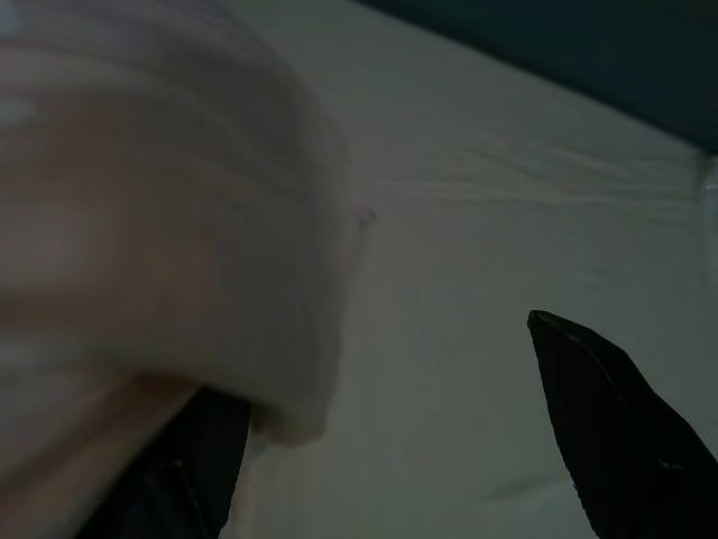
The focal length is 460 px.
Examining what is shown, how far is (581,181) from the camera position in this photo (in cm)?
45.1

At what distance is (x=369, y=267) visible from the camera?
0.931ft

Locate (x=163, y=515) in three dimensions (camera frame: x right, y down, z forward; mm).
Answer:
(-28, 37, 66)

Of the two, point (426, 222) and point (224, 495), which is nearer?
point (224, 495)

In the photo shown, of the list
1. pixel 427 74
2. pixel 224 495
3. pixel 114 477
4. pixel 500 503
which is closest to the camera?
pixel 114 477

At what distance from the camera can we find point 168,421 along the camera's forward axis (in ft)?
0.237

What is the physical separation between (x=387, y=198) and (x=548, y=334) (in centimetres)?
22.6

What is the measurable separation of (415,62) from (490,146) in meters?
0.097

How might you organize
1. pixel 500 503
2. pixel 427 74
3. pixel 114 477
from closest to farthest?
1. pixel 114 477
2. pixel 500 503
3. pixel 427 74

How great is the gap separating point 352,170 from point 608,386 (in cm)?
24.9

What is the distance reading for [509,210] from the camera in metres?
0.382

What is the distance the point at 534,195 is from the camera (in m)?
0.406

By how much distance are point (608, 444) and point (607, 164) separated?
0.484m

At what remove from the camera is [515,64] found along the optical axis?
457 millimetres

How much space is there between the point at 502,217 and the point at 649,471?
0.322m

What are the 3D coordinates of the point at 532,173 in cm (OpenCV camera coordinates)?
(15.9, -8.2, 41.7)

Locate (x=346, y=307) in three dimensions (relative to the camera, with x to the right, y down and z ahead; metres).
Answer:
(-0.007, 0.025, 0.259)

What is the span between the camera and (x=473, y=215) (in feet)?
1.169

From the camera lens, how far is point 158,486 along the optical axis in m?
0.064

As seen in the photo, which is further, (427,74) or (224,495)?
(427,74)

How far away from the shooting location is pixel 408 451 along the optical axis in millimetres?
246

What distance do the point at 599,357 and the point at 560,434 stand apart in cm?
2.0

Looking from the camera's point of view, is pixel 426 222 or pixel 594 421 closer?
pixel 594 421
